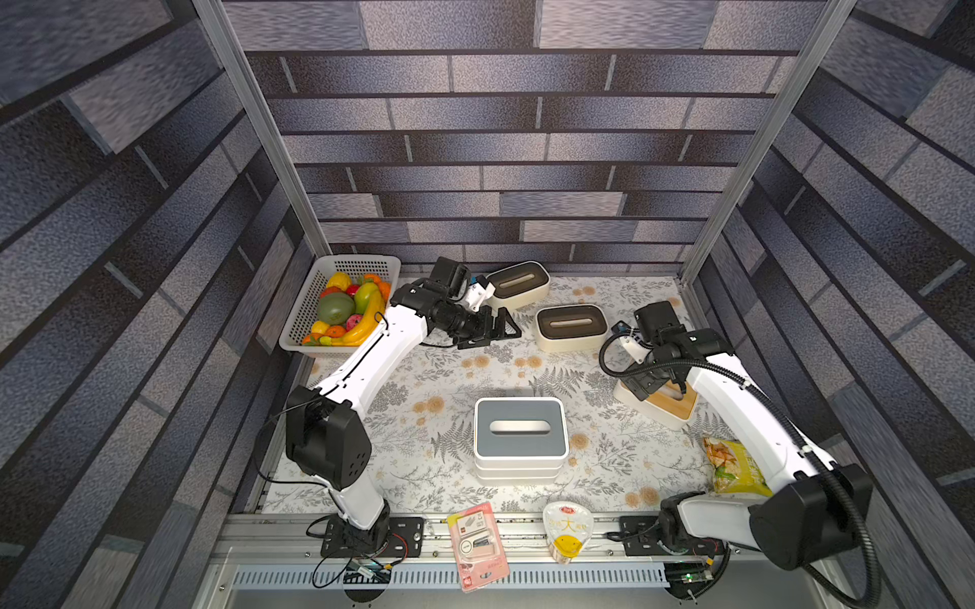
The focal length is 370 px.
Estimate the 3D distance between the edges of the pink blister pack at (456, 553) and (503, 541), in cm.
9.7
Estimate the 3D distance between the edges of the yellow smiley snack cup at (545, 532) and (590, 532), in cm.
8.3
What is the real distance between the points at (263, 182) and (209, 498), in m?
0.705
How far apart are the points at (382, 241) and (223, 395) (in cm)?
60.3
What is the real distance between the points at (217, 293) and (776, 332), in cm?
124.2
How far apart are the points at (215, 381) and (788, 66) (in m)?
1.375
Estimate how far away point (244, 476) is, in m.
0.829
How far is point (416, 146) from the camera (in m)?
0.943
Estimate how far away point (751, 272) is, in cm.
97.1
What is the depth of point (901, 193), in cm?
60.4
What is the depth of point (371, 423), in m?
0.915
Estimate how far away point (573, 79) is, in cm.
83.2
